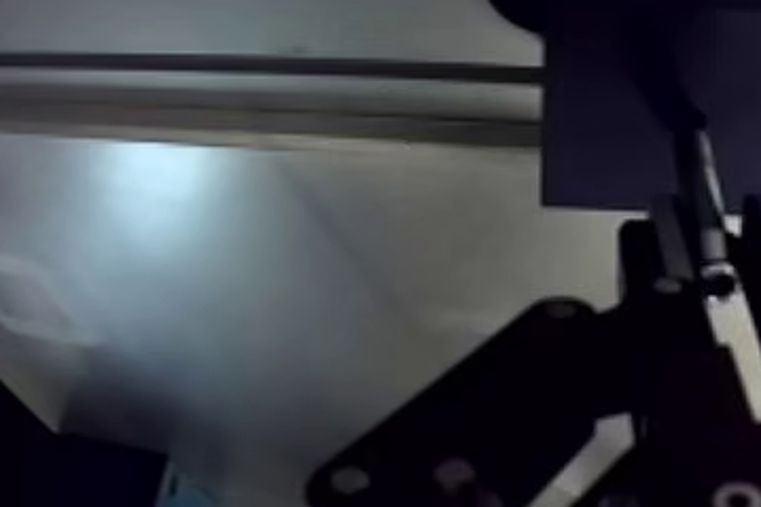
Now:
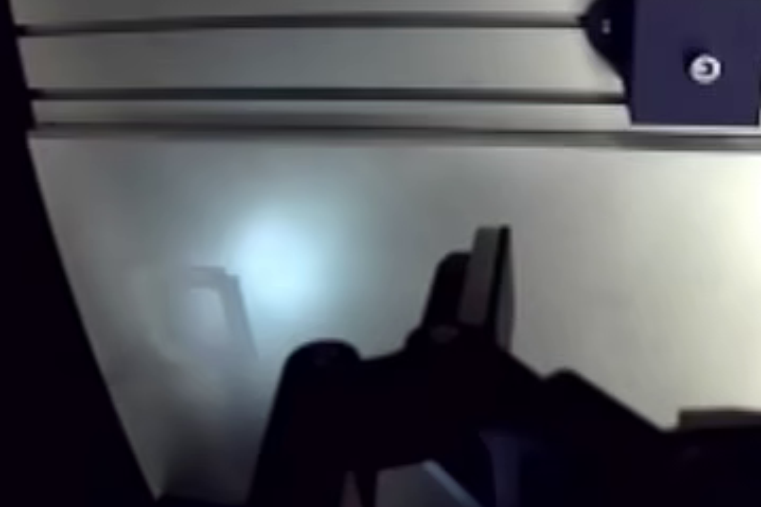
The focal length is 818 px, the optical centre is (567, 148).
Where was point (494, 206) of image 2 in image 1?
[356, 216]
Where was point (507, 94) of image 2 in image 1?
[354, 64]
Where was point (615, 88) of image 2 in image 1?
[531, 64]
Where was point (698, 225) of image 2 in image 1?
hidden
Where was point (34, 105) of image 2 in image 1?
out of view
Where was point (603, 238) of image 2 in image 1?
[525, 258]
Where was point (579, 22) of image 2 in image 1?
out of view
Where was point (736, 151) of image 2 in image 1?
hidden
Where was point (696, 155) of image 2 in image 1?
hidden
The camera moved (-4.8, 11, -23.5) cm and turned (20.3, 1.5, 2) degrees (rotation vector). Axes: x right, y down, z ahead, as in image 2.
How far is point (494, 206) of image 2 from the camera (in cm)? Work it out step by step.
Match in image 1: (356, 216)
Lens distortion: small
Corrected for the turn = (356, 216) rotated by (-20.3, -1.5, -2) degrees = (318, 541)
Shift in y = 541 - 206 = 335 px
Pixels from centre = 541 - 148 = 393 px
Depth = (focal length * move down - pixels from centre * move ahead) / shift = (818 * 11 - 393 * (-23.5)) / 335 = (8998 - (-9235.5)) / 335 = 18233.5 / 335 = 54.4 cm
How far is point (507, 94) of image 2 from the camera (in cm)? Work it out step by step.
Match in image 1: (354, 64)
Lens distortion: small
Corrected for the turn = (354, 64) rotated by (-20.3, -1.5, -2) degrees = (327, 367)
Shift in y = 367 - 94 = 273 px
Pixels from centre = 367 - 148 = 219 px
Depth = (focal length * move down - pixels from centre * move ahead) / shift = (818 * 11 - 219 * (-23.5)) / 273 = (8998 - (-5146.5)) / 273 = 14144.5 / 273 = 51.8 cm
